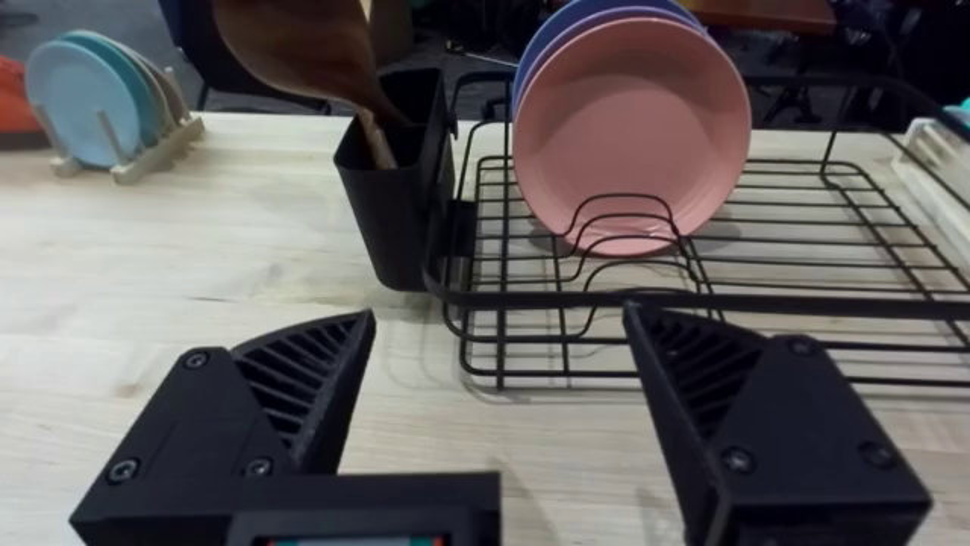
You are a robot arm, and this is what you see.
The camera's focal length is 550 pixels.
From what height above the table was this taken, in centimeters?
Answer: 28.7cm
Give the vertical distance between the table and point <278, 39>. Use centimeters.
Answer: 20.0cm
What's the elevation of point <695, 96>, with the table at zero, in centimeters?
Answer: 12.0cm
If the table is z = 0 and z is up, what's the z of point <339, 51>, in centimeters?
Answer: 18.7cm
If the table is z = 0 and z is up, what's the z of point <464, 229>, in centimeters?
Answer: 3.4cm
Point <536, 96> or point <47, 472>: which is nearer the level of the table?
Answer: point <47, 472>
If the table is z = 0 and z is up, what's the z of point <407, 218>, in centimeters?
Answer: 9.6cm
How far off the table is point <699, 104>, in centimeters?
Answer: 11.5cm
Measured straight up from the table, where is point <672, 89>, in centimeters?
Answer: 12.4cm
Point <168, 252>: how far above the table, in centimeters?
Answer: 0.0cm
